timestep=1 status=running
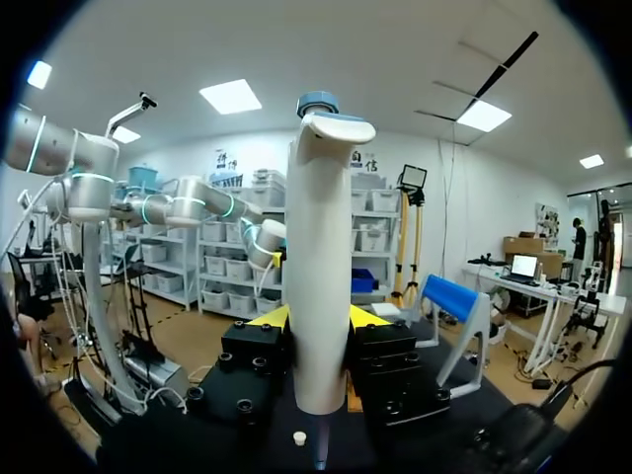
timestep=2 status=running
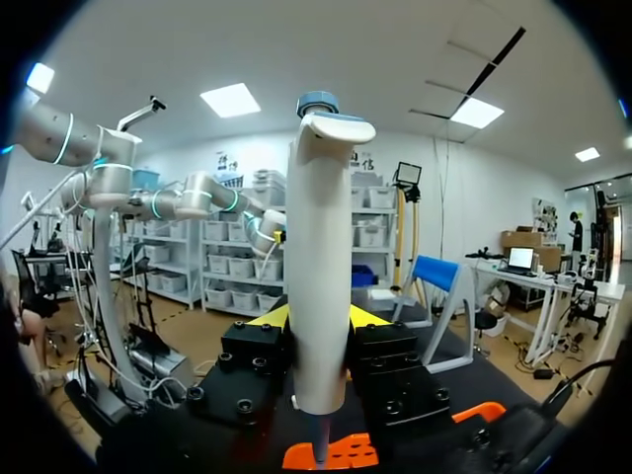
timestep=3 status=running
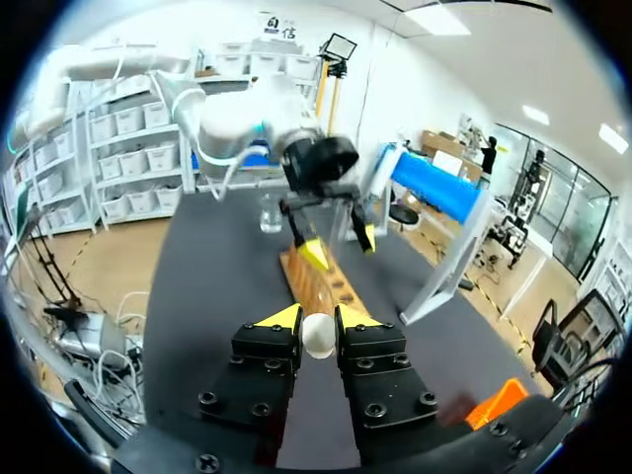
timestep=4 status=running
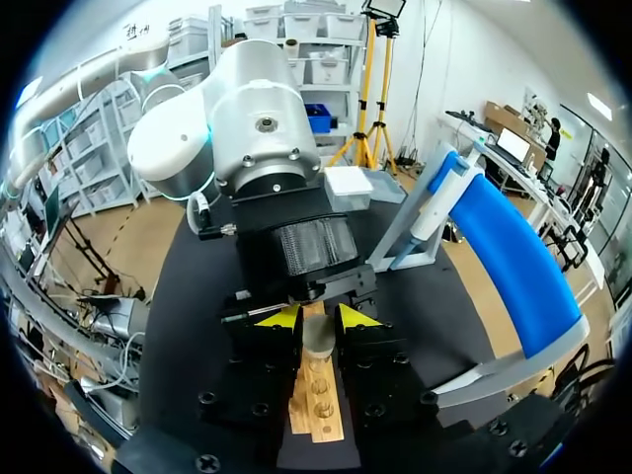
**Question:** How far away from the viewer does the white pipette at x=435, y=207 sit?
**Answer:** approx. 0.22 m

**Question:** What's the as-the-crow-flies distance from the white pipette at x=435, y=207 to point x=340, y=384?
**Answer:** approx. 0.29 m

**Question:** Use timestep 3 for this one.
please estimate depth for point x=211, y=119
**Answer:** approx. 0.26 m

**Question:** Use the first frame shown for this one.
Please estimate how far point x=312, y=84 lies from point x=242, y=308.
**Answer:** approx. 2.62 m

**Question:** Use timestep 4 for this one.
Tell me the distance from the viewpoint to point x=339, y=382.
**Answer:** approx. 0.26 m

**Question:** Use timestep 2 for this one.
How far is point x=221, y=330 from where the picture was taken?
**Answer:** approx. 1.93 m

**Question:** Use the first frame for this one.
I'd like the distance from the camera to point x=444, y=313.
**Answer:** approx. 2.43 m

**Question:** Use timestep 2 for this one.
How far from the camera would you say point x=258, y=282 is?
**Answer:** approx. 2.27 m

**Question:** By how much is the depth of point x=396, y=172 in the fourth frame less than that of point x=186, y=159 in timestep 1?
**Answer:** 0.66 m

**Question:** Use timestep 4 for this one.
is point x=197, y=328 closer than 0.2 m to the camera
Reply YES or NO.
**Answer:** NO

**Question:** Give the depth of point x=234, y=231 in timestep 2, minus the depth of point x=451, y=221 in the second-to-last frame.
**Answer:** -0.42 m

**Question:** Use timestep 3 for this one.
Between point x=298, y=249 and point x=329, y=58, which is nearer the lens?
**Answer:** point x=298, y=249

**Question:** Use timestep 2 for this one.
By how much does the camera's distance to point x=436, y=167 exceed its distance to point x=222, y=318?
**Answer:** approx. 0.40 m

